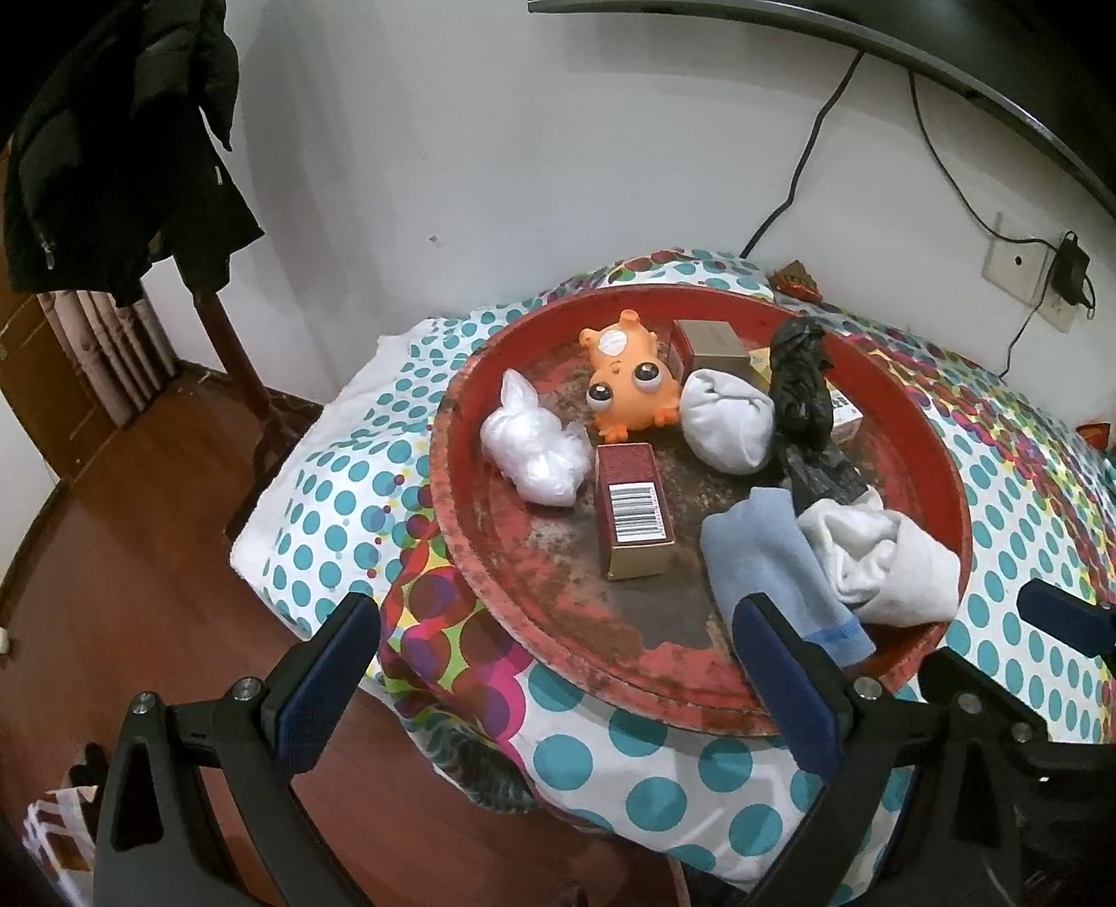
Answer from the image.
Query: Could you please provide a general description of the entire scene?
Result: A round red tray with a worn surface holds an orange toy with large eyes, small boxes, plastic bags and rolled or folded fabric items. It rests on a colourful dotted cloth beside a pale wall, with dark gripper parts visible in the foreground. A dark jacket hangs on the left, and part of a dark screen appears at the upper right.
Query: Wider than 9.6 centimeters? I mean the white plastic bag @ (534, 453).
Result: No
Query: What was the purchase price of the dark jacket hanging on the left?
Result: The photo does not reveal its price.
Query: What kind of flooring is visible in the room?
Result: The floor is reddish-brown and appears to be wooden.
